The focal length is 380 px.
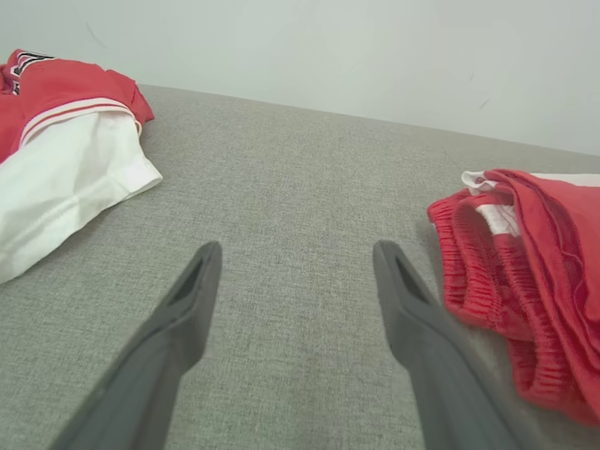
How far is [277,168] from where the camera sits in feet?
0.979

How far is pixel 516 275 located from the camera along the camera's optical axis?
0.593 feet

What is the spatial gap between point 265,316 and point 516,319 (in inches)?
4.86

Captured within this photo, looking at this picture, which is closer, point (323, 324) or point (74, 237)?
point (323, 324)

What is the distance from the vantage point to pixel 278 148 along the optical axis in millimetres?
330

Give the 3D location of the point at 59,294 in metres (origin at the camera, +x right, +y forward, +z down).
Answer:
(-0.123, 0.187, 0.036)

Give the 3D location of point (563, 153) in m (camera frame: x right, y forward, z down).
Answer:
(0.297, 0.423, -0.081)

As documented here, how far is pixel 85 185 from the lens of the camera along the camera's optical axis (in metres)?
0.218

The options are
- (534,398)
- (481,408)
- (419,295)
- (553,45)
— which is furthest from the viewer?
(553,45)

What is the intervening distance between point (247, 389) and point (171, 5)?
0.556 metres

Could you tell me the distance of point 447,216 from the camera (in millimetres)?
227

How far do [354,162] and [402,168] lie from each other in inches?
1.63

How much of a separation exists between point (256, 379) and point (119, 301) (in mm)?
82

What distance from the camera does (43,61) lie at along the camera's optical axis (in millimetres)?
291

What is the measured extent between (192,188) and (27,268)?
0.364 ft

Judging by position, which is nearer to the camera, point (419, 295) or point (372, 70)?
point (419, 295)

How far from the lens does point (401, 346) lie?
3.33 inches

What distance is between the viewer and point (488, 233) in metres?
0.209

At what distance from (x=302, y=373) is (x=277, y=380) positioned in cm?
1.2

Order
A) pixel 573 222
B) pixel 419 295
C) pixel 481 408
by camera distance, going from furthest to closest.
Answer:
pixel 573 222, pixel 419 295, pixel 481 408

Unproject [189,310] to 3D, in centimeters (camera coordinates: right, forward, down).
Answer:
(-2.4, 8.2, 1.9)

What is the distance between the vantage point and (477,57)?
1.812 ft

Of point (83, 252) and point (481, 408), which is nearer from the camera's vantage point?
point (481, 408)
